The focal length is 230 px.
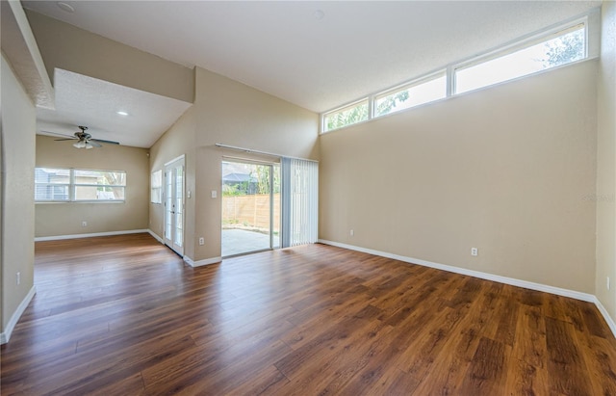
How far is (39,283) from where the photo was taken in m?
3.11

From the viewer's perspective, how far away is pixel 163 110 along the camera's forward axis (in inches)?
168

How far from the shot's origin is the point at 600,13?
2.68m

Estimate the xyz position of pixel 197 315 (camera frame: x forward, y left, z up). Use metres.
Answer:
(2.34, 1.14, -1.22)

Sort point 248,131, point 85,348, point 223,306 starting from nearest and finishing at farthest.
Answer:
1. point 85,348
2. point 223,306
3. point 248,131

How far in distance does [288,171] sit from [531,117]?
13.8ft

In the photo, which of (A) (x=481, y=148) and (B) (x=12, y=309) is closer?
(B) (x=12, y=309)

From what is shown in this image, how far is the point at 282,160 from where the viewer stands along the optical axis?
5.21 meters

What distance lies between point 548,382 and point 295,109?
558 cm

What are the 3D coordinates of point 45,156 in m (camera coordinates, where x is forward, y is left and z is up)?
(5.93, 6.90, 1.09)

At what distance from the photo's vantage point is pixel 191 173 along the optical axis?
13.5 ft

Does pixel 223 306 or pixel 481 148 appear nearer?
pixel 223 306

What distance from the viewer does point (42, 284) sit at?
3.08 m

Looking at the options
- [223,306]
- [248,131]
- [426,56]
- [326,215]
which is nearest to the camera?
[223,306]

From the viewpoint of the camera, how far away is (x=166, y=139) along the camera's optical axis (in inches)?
221

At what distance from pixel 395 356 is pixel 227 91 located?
184 inches

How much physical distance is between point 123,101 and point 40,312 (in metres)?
3.24

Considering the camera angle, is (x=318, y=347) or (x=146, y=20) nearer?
(x=318, y=347)

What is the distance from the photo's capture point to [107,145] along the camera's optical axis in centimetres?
674

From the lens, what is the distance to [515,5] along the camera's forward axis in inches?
104

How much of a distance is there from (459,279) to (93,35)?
6.31 meters

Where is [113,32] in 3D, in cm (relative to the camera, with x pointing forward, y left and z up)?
(309, 267, 227)

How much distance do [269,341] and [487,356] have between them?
5.73 ft
